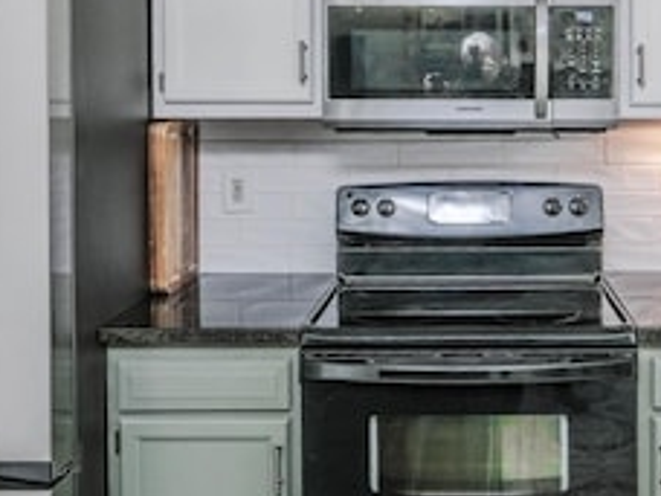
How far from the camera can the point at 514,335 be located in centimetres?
244

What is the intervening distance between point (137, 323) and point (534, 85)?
3.69 feet

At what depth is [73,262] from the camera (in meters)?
2.36

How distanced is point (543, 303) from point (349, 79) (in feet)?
2.47

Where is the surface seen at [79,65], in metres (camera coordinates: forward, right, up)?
(2.35, -0.53, 0.40)

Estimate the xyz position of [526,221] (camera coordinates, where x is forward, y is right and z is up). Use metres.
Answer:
(2.94, 0.54, 0.07)

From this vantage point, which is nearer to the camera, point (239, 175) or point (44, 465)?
point (44, 465)

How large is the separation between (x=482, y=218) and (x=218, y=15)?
2.93 feet

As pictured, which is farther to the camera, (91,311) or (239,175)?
(239,175)

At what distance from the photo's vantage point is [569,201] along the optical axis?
9.60 feet

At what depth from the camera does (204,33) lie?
9.26ft

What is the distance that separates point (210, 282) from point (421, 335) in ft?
2.85

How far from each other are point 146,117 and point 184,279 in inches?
20.1

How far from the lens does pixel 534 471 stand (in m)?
2.46

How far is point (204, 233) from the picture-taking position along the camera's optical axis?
10.6ft

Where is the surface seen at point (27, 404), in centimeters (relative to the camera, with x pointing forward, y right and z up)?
(232, -61, -31)

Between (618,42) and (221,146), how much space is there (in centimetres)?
119

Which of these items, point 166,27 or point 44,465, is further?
point 166,27

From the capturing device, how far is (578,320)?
2528mm

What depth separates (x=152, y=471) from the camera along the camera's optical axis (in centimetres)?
264

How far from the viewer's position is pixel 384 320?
260cm
